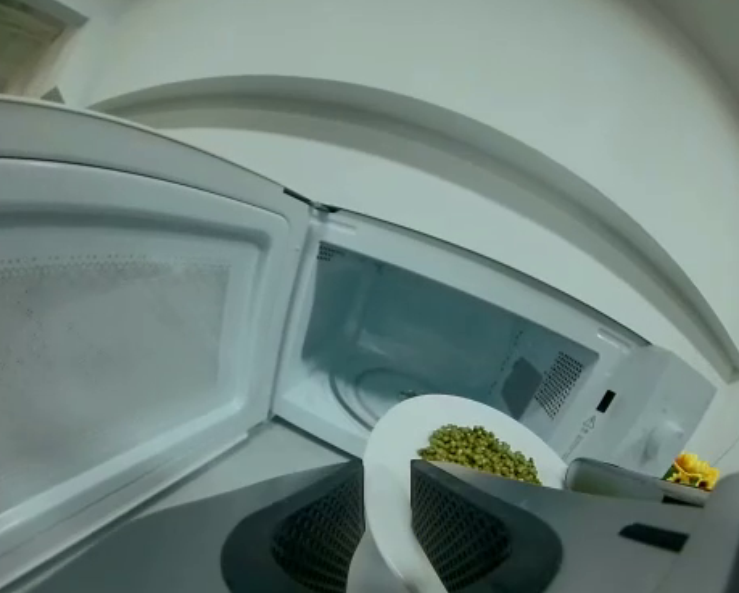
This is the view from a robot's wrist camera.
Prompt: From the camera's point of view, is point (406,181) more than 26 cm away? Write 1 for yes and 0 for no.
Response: 0

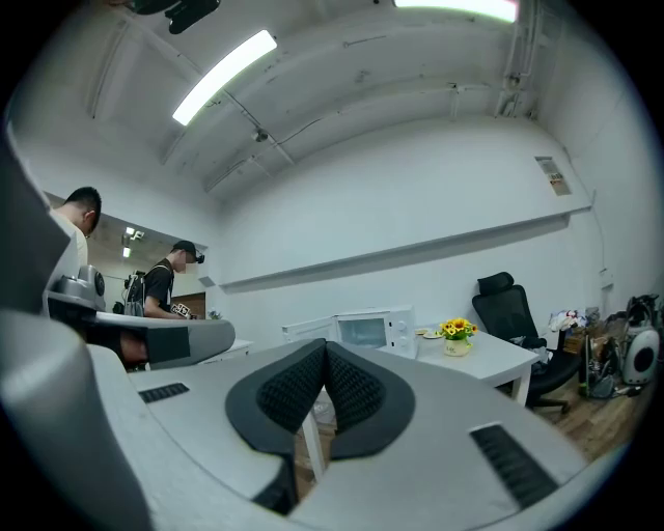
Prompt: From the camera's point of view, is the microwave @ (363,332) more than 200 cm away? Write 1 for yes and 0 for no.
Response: 0

